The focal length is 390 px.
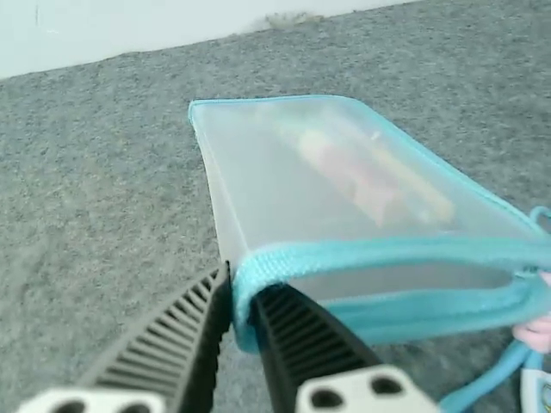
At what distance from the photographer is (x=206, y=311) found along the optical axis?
9.7 cm

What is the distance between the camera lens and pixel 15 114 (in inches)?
12.30

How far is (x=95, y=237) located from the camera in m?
0.230

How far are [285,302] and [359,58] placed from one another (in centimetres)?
25.2

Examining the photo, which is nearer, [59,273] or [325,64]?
[59,273]

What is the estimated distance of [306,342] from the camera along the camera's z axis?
88 millimetres

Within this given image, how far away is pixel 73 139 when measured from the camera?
0.283m

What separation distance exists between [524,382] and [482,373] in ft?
0.053

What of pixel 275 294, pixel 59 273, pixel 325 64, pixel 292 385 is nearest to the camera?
pixel 292 385

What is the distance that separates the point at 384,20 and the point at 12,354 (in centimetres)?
34.9

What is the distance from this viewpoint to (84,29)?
351mm

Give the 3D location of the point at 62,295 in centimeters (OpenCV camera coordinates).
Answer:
(-11.5, 5.0, 21.2)

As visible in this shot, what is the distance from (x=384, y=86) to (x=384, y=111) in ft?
0.082

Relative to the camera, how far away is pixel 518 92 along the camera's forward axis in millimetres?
263

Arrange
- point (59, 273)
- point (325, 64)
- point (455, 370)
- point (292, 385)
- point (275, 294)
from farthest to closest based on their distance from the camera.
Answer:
1. point (325, 64)
2. point (59, 273)
3. point (455, 370)
4. point (275, 294)
5. point (292, 385)

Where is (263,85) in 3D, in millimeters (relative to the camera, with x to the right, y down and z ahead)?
(-7, -90, 295)

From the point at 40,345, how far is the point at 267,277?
0.157 meters

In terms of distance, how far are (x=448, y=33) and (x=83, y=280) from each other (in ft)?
1.030

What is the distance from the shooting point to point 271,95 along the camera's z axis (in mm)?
287

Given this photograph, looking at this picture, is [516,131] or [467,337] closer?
[467,337]

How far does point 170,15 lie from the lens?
0.352 m

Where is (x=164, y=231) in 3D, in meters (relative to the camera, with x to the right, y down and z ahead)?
(-0.063, 0.016, 0.226)

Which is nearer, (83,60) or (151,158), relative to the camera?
(151,158)
